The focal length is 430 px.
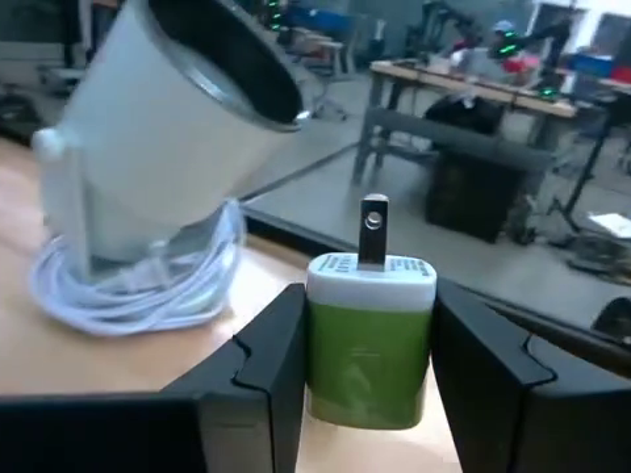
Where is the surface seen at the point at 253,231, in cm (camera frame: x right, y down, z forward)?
(-5.8, -0.4, 40.6)

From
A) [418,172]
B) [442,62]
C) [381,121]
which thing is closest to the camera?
[442,62]

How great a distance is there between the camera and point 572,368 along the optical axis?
61 mm

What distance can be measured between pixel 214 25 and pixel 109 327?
7.67 inches

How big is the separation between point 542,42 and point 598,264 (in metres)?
1.426

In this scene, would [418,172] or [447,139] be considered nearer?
[447,139]

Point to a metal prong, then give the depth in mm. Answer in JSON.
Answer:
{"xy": [372, 237], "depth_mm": 97}

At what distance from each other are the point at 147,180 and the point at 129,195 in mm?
16

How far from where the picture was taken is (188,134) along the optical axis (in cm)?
21.5

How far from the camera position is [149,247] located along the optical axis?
28.2cm

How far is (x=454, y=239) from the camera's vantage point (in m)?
2.579

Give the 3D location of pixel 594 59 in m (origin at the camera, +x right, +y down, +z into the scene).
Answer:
(2.002, -1.265, 2.935)

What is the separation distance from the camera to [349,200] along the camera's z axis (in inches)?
111.35

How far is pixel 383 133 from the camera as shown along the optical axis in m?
3.240

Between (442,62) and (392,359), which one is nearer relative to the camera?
(392,359)

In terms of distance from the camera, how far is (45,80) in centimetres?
347.9

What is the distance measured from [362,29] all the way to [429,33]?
1093 mm

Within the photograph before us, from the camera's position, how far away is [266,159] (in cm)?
25.9
